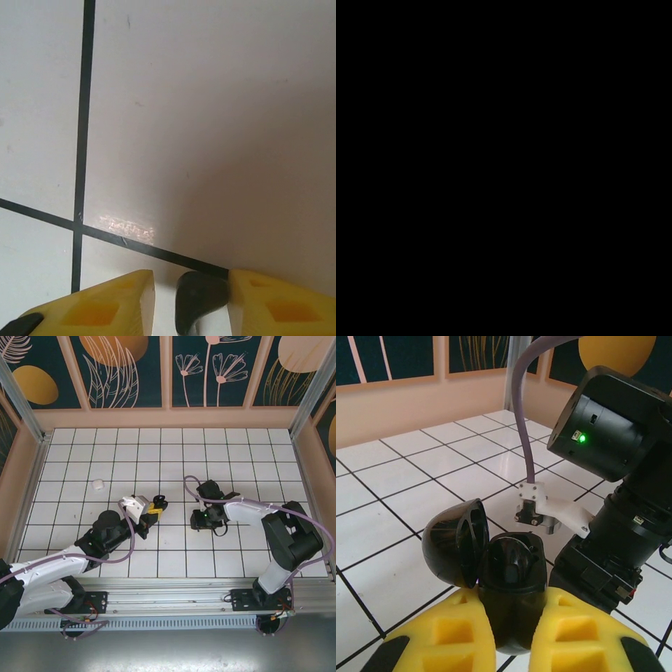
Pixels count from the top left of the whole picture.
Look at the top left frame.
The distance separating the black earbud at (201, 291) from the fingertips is 7 mm.
